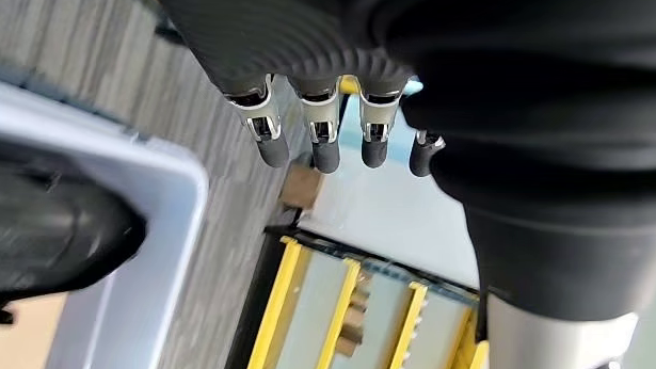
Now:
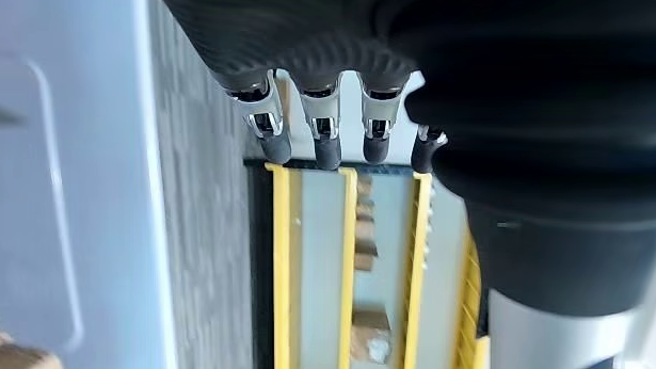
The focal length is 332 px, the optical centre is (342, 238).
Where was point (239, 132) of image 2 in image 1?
[268, 205]
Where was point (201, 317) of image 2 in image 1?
[176, 364]
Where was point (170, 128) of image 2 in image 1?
[208, 201]
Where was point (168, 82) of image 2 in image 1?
[219, 165]
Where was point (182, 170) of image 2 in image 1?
[207, 234]
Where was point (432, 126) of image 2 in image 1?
on the gripper
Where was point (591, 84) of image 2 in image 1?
on the gripper
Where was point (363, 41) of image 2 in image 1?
on the gripper
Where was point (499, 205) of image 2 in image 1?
on the gripper
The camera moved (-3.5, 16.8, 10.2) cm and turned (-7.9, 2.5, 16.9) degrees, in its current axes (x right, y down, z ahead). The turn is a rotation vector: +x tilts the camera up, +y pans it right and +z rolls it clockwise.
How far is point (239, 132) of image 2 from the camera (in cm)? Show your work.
Same point in image 1: (268, 205)
Lens distortion: small
Without the rotation = (268, 205) rotated by (7.9, -2.5, -16.9) degrees = (238, 184)
Disparity in y = 184 − 132 = 52 px
Pixels from centre = 184 − 238 = -54 px
Depth = (focal length × move down − pixels from centre × move ahead) ÷ disparity = (332 × 16.8 − (-54) × 10.2) ÷ 52 = (5577.6 − (-550.8)) ÷ 52 = 6128.4 ÷ 52 = 117.9 cm
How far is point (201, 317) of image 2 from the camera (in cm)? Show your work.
Same point in image 1: (176, 364)
Lens distortion: small
Without the rotation = (176, 364) rotated by (7.9, -2.5, -16.9) degrees = (203, 359)
Disparity in y = 359 − 317 = 42 px
Pixels from centre = 359 − 238 = 121 px
Depth = (focal length × move down − pixels from centre × move ahead) ÷ disparity = (332 × 16.8 − 121 × 10.2) ÷ 42 = (5577.6 − 1234.2) ÷ 42 = 4343.4 ÷ 42 = 103.4 cm
